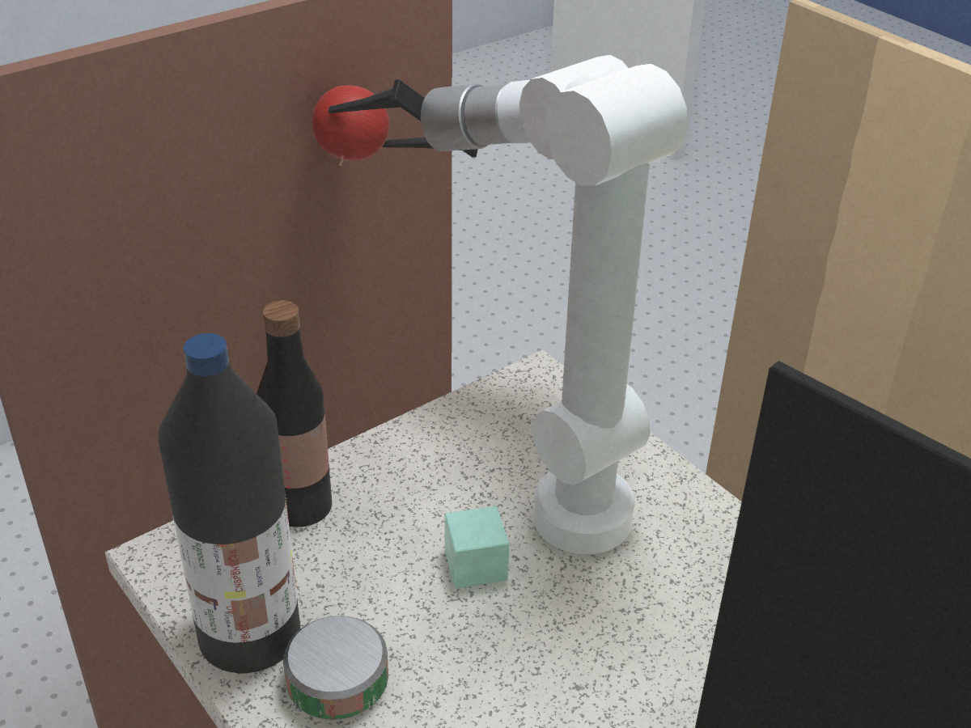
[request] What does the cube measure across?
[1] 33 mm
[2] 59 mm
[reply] [2] 59 mm
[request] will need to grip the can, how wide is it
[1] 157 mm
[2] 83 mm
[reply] [2] 83 mm
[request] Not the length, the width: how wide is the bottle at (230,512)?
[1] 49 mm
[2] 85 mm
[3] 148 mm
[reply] [2] 85 mm
